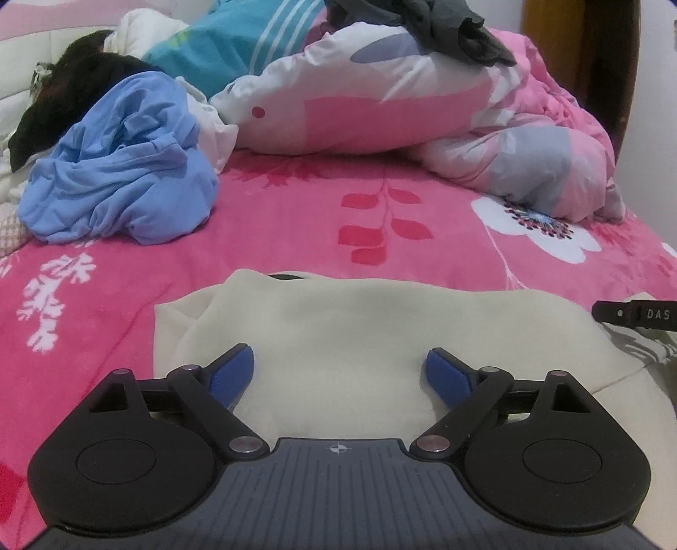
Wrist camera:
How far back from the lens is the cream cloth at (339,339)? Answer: ~146 millimetres
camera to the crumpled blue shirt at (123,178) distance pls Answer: ~231 millimetres
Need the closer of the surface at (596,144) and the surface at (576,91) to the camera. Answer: the surface at (596,144)
